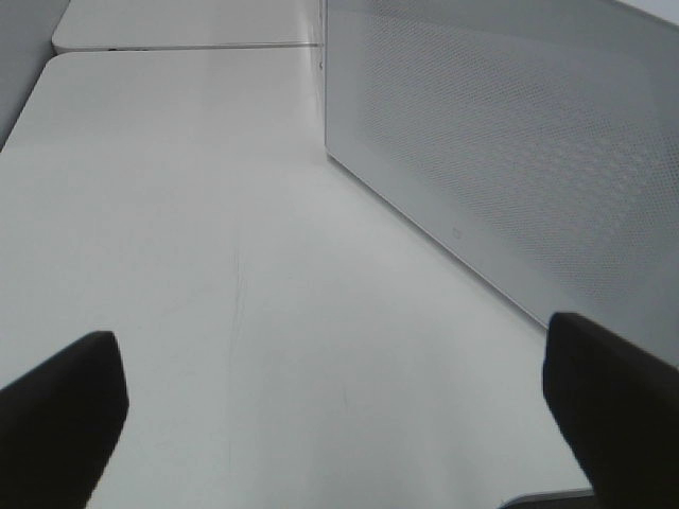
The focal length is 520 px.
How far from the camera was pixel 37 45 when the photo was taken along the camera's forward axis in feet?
2.212

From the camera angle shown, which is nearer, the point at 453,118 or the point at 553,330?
the point at 553,330

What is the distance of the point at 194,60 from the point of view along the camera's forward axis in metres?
0.685

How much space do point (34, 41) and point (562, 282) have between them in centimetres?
67.3

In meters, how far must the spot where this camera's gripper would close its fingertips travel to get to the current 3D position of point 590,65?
0.248

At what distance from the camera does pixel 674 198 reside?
0.284 meters

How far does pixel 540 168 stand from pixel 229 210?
29.1 centimetres

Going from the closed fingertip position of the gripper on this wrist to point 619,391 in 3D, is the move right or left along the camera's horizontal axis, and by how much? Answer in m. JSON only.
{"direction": "right", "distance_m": 0.050}

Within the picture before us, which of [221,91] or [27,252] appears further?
[221,91]

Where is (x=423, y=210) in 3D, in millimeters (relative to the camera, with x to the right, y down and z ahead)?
(78, -19, 472)

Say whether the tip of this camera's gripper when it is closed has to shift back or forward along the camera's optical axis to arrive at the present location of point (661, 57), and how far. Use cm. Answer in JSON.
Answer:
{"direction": "forward", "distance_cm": 13.6}

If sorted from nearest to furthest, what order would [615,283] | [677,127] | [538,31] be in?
[677,127]
[538,31]
[615,283]

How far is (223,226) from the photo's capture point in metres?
0.498

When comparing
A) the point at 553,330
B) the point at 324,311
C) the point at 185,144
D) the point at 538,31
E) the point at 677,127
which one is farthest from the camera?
the point at 185,144

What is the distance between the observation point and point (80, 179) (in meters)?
0.537

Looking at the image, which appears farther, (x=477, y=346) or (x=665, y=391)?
(x=477, y=346)

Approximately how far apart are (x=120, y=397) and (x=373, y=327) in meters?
0.321

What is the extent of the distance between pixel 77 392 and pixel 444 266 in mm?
395

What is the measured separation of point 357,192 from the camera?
0.530 m

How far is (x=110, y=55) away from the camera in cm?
69.1

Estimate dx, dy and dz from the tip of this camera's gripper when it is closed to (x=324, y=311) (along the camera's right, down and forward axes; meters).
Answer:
(-0.011, 0.035, 0.316)

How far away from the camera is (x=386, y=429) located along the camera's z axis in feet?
1.221

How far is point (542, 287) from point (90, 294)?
36.7 centimetres

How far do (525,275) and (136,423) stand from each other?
0.307 metres

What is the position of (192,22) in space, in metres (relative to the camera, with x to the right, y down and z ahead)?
(-0.206, -0.296, 0.749)

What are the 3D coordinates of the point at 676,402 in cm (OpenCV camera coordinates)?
(5.2, 2.6, 8.1)

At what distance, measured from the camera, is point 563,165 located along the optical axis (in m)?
0.331
